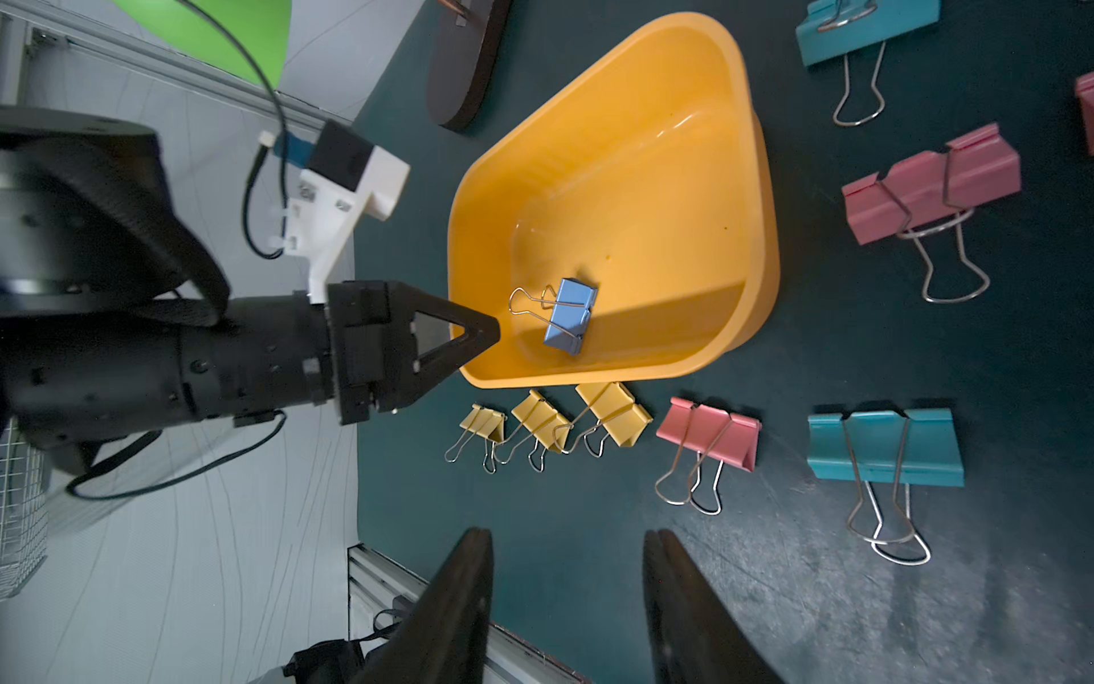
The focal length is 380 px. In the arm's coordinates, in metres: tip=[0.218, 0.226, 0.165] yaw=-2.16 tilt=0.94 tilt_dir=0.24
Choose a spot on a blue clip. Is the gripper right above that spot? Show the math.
Blue clip: at (841, 27)
Where the gripper would land: (768, 462)
Gap right in the picture ≈ 0.046 m
Gap up in the picture ≈ 0.194 m
Picture right, in the arm's axes = (cos(yaw), sin(yaw)) = (cos(-2.16), sin(-2.16)) = (-0.556, -0.831)
Picture up, in the arm's axes = (-sin(yaw), cos(yaw)) = (0.831, -0.556)
Move = gap right × picture right + gap up × picture up = 0.046 × (-0.556, -0.831) + 0.194 × (0.831, -0.556) = (0.136, -0.146) m
New position = tip + move = (0.218, 0.226) + (0.136, -0.146) = (0.354, 0.080) m
Length of the move = √(0.136² + (-0.146)²) = 0.200 m
Lined up (within 0.02 m)? 0.200 ≥ 0.02, so no
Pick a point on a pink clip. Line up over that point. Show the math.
Pink clip: at (936, 183)
Where the gripper would land: (768, 462)
Gap right in the picture ≈ 0.073 m
Gap up in the picture ≈ 0.115 m
Picture right, in the arm's axes = (cos(yaw), sin(yaw)) = (cos(-2.16), sin(-2.16)) = (-0.556, -0.831)
Picture up, in the arm's axes = (-sin(yaw), cos(yaw)) = (0.831, -0.556)
Move = gap right × picture right + gap up × picture up = 0.073 × (-0.556, -0.831) + 0.115 × (0.831, -0.556) = (0.055, -0.125) m
New position = tip + move = (0.218, 0.226) + (0.055, -0.125) = (0.273, 0.101) m
Length of the move = √(0.055² + (-0.125)²) = 0.137 m
Already lined up (within 0.02 m)? 0.137 ≥ 0.02, so no
